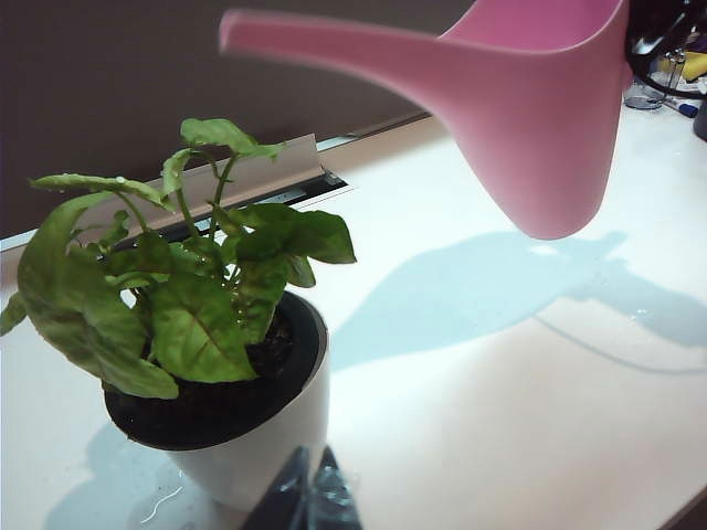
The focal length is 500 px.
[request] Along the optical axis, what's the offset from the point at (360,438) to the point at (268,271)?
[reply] -153 mm
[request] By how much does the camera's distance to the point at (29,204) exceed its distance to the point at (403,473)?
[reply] 278 mm
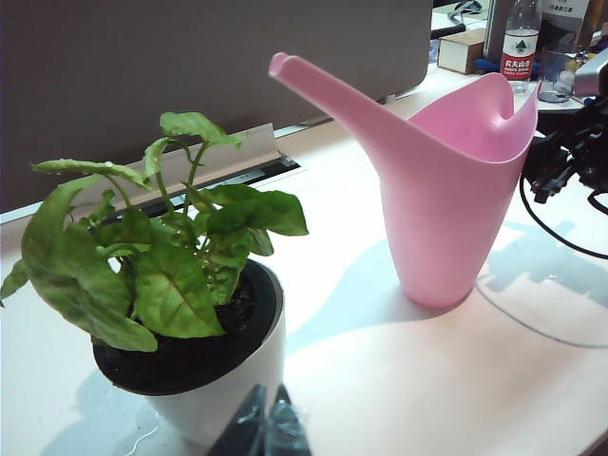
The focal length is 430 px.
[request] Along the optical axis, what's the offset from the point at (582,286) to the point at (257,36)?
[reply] 256 mm
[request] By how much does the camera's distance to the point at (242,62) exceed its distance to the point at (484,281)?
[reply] 245 mm
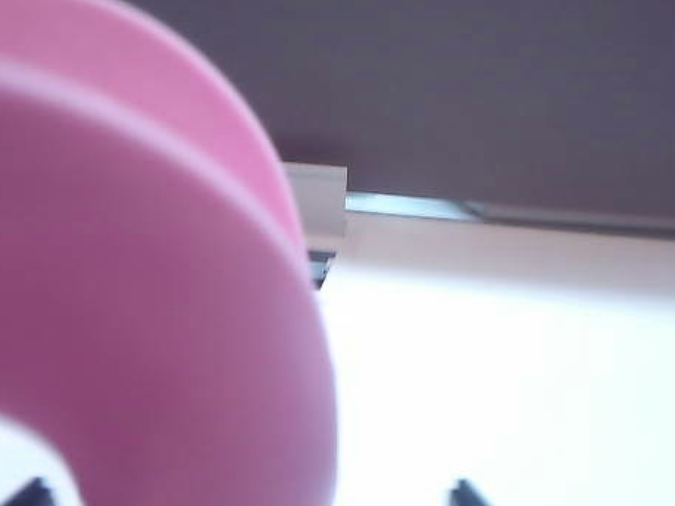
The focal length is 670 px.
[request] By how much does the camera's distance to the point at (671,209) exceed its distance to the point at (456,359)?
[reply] 135 mm
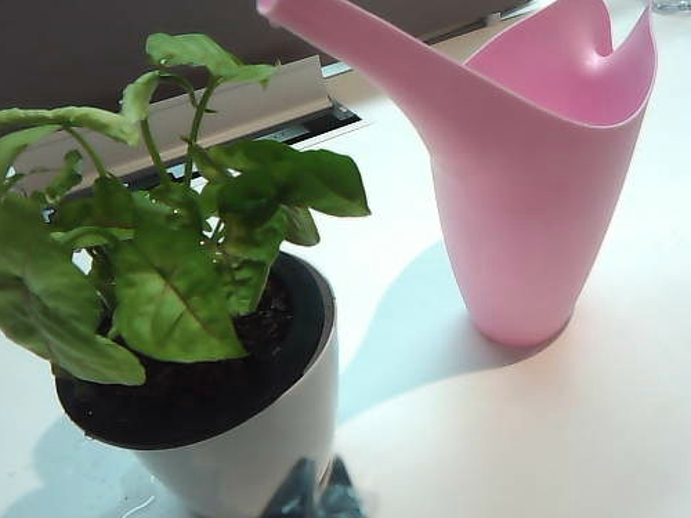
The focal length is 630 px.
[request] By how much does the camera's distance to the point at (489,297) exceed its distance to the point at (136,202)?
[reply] 161 mm
